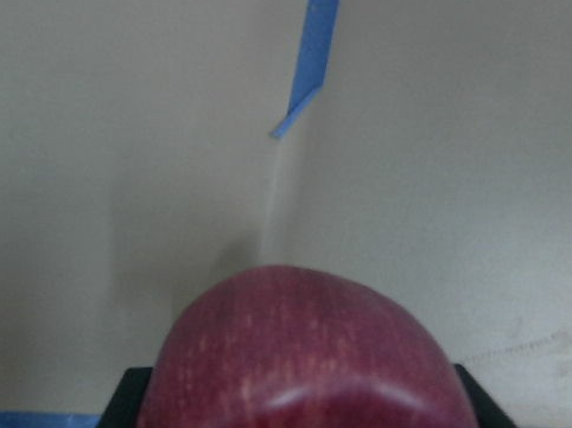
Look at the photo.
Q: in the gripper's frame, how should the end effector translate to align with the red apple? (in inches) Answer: left: 0.1, up: 0.8
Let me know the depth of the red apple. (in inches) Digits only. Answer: 4.8
